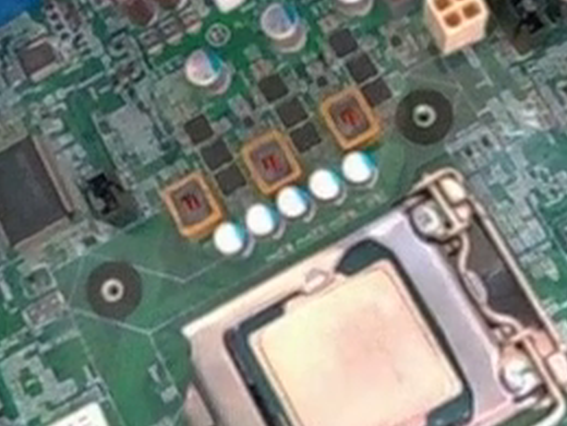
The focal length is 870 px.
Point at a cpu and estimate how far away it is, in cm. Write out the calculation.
Pixel: (352, 365)
Edge pixels: (280, 400), (426, 321)
Size in the image = sqrt((426 - 280)^2 + (400 - 321)^2) = 166 px
Actual size: about 3.3 cm
Depth = focal length * actual size / size in the image = 870 * 3.3 / 166 = 17.3 cm
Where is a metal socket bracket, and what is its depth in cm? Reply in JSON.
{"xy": [509, 313], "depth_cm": 17.5}
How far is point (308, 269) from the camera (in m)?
0.177
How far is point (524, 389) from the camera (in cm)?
17.1
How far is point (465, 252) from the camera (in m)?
0.177
